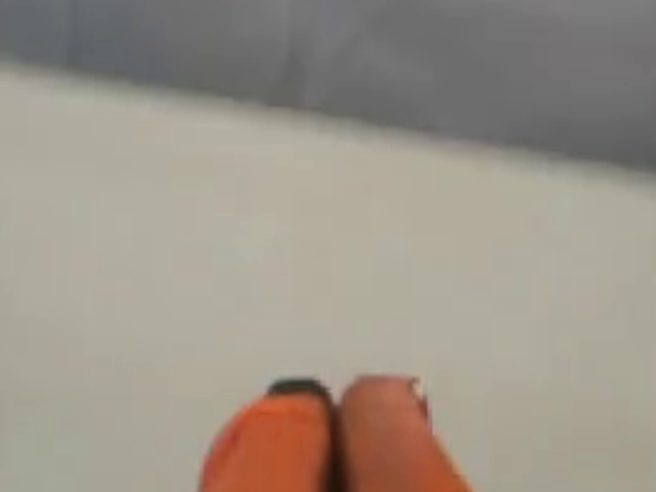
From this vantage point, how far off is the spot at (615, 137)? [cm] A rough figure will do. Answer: 79 centimeters or so.
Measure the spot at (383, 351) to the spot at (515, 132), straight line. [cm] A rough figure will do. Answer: ~32 centimeters
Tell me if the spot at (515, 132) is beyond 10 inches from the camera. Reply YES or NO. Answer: YES.
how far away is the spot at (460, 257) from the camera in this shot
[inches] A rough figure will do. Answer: Roughly 22 inches.
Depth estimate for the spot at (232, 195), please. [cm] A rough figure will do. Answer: Maybe 56 centimeters.
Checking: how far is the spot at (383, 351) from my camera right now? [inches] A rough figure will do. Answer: 20 inches.
